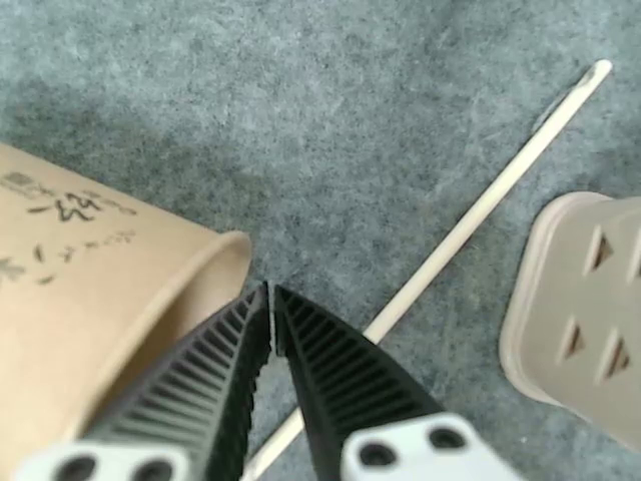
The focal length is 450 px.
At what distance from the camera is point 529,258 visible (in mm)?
156

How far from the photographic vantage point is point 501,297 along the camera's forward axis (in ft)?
0.530

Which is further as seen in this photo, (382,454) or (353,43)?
(353,43)

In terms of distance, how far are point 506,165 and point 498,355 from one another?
68mm

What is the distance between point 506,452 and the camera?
16.5cm

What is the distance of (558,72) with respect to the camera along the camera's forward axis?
158 millimetres

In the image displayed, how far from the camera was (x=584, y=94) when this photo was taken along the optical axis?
16.1 centimetres

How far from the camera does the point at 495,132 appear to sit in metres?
0.157

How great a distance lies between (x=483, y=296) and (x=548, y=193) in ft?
0.141

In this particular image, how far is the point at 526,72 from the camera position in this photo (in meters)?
0.157

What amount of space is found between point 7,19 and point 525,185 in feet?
0.586

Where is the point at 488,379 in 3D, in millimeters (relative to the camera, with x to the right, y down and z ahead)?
(60, 49, 163)

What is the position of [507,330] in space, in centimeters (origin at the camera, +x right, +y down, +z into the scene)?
(6.4, 3.0, 15.6)

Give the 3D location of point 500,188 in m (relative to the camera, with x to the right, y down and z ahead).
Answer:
(0.062, -0.019, 0.157)

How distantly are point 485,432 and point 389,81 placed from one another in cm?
12.8

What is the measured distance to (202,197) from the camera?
148 mm

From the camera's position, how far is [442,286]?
159 mm

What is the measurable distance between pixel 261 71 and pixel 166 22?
3.3 centimetres

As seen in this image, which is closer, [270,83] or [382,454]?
[382,454]

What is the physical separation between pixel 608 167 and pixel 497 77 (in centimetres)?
5.3
